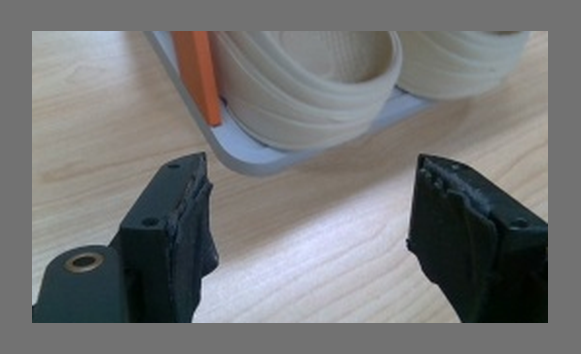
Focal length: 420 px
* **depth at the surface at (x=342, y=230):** 0.223 m
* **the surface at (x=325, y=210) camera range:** 0.227 m
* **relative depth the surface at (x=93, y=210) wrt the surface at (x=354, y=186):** -0.047 m
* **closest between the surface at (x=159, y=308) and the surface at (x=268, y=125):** the surface at (x=159, y=308)
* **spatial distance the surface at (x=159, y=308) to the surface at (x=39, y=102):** 0.190 m
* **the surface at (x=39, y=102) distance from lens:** 0.215 m
